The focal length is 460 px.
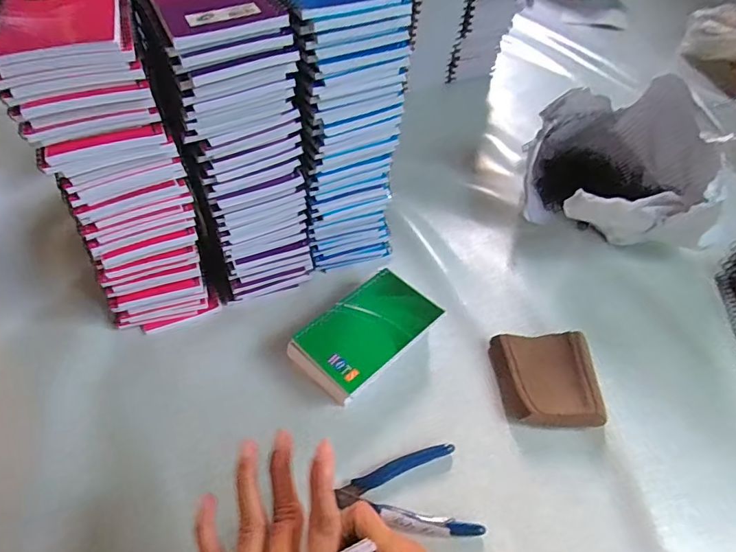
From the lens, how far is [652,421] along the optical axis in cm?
43.9

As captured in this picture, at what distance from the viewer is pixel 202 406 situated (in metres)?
0.42

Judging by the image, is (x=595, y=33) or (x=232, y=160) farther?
(x=595, y=33)

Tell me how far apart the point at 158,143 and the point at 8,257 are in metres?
0.33

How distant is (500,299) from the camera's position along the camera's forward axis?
530 millimetres

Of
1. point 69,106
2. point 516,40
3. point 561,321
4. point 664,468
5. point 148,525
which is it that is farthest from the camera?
point 516,40

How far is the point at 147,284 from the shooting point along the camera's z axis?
1.422 feet

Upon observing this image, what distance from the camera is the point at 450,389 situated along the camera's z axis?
1.466 ft

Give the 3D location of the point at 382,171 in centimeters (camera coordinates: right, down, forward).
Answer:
(1.3, -10.9, 48.3)

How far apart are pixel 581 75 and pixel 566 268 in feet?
1.67

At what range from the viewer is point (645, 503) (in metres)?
0.40

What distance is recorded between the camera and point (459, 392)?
446 mm

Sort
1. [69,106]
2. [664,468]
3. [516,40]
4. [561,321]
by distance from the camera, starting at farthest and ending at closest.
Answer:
1. [516,40]
2. [561,321]
3. [664,468]
4. [69,106]

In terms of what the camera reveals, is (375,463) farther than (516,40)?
No

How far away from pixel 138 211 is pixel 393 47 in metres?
0.25

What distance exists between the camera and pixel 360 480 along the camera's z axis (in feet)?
1.27

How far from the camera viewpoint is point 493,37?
0.81 metres

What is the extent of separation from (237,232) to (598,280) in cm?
39.9

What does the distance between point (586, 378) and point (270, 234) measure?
0.33 metres

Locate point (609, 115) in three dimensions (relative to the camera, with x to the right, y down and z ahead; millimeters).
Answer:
(302, -204, 616)

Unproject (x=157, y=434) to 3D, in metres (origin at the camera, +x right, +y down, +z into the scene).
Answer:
(-0.188, 0.141, 0.396)

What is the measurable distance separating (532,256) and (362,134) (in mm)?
260

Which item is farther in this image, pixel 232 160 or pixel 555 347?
pixel 555 347
